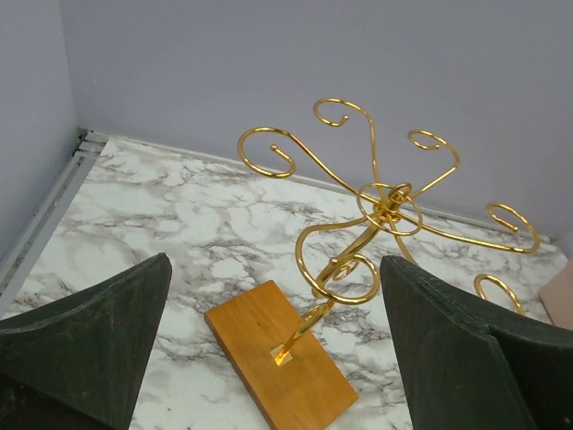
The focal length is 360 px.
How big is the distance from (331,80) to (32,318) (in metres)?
0.63

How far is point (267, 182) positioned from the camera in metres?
0.76

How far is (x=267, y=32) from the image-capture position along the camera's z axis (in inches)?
23.03

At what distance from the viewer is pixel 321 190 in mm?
791

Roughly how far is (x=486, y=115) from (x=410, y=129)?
142 millimetres

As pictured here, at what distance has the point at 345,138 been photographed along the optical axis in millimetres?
734

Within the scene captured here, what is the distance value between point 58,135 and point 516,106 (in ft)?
2.75

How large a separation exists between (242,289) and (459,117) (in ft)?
1.70

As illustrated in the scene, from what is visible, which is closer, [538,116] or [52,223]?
[52,223]

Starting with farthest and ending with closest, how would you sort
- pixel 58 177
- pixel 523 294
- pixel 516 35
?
pixel 523 294 > pixel 58 177 > pixel 516 35

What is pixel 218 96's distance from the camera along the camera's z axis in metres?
0.67

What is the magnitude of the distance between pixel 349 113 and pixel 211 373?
1.661 feet

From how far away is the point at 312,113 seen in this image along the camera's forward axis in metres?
0.69

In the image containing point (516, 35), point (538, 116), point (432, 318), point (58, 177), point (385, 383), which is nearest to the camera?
point (432, 318)

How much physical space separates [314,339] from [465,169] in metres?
0.52

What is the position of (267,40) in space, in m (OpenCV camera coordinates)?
(-0.030, -0.285, 0.594)

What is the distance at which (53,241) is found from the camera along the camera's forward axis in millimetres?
531

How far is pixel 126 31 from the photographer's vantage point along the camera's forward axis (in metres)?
0.59

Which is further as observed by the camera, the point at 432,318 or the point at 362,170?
the point at 362,170

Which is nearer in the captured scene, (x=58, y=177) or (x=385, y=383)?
(x=385, y=383)

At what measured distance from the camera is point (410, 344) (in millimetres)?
113

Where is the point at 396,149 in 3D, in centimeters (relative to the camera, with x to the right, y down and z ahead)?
(22.9, -13.7, 75.1)

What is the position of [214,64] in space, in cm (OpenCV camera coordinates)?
(-12.4, -25.8, 62.5)
